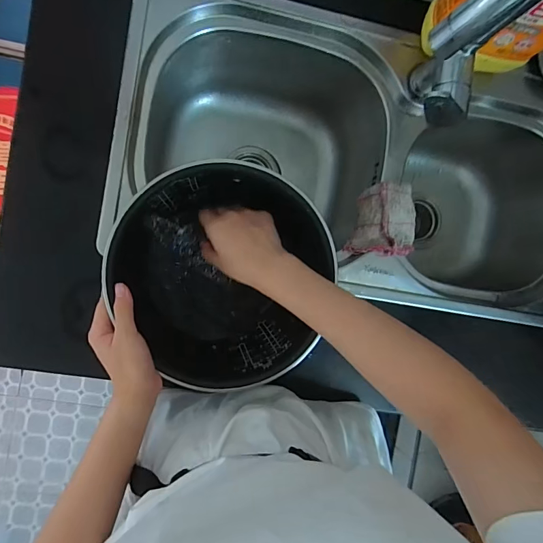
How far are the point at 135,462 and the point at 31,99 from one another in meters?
0.449

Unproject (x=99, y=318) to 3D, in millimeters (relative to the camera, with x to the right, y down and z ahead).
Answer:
(-174, 48, 383)

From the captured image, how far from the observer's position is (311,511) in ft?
0.823

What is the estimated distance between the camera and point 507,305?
63.6 cm

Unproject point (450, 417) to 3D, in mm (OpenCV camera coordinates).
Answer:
(136, 114, 315)

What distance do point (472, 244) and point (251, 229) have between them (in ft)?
1.766

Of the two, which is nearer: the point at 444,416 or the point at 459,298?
the point at 444,416

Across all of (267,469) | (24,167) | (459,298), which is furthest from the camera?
(459,298)

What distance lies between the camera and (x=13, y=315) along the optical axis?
1.577 ft

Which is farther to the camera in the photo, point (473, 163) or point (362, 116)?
point (473, 163)

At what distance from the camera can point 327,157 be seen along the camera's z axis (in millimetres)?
722

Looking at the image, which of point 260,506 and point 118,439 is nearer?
point 260,506

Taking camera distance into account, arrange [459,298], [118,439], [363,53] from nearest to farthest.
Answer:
[118,439] → [363,53] → [459,298]

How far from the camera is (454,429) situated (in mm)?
312

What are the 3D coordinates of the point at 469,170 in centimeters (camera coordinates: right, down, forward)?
(35.7, -18.3, 77.1)

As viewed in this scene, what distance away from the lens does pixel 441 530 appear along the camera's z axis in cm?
22.4

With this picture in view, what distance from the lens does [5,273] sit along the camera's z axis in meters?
0.473

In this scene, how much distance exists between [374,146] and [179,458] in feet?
1.644

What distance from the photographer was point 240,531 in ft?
0.779

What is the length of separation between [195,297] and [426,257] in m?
0.494

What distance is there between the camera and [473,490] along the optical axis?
0.291 metres

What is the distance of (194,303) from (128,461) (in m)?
0.201

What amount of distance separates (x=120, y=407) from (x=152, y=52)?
1.432 feet
